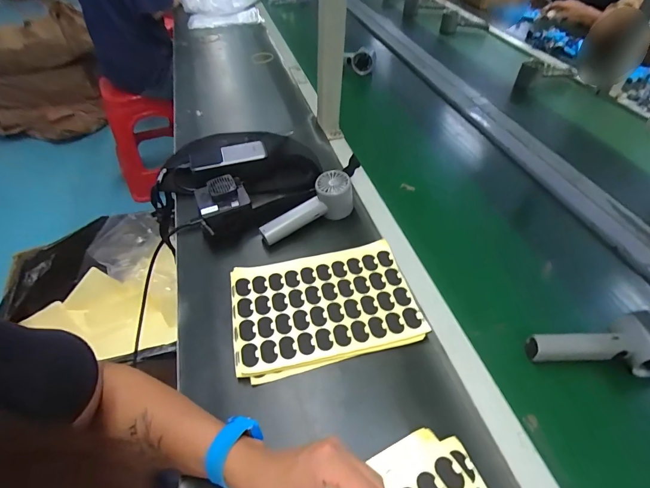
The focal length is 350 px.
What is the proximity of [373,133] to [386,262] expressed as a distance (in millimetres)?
829

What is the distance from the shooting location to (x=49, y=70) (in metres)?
2.00

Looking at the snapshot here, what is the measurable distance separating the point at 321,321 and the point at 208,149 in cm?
38.6

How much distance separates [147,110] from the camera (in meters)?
1.50

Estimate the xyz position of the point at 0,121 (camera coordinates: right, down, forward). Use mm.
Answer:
(-1936, -729, 2115)

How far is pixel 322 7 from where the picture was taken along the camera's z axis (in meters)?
0.54

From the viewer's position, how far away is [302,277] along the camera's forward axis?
489 mm

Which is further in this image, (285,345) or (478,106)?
(478,106)

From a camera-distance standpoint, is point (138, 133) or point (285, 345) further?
point (138, 133)

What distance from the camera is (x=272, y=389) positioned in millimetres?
402

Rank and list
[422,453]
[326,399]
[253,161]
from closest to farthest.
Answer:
1. [422,453]
2. [326,399]
3. [253,161]

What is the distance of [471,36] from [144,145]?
1719 millimetres

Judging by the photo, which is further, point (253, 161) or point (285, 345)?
point (253, 161)

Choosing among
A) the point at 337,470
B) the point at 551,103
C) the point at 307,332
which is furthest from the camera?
the point at 551,103

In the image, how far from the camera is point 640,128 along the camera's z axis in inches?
36.89

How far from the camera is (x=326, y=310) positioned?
17.73 inches

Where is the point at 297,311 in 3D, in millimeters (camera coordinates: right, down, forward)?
(-35, 85, 450)

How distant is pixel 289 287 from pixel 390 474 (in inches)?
9.42

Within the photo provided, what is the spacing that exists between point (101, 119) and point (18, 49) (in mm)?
502

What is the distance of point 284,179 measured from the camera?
24.84 inches

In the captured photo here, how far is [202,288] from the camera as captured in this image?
0.50 metres

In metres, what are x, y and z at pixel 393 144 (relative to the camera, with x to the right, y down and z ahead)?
(0.238, -0.346, 1.233)

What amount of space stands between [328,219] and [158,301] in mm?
516
